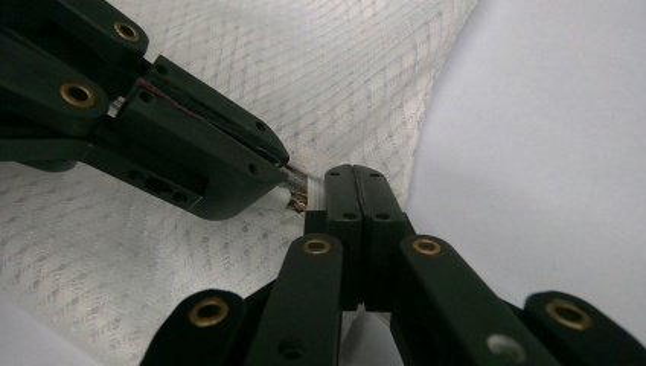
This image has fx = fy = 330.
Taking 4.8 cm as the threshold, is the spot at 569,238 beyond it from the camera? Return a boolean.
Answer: True
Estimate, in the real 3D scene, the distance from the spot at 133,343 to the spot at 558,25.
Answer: 21.2 cm.
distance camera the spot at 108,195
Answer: 11.6 cm.
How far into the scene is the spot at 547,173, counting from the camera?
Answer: 12.0 cm.
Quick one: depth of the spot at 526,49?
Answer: 14.6 cm.
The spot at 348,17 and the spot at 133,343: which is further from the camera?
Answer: The spot at 348,17.
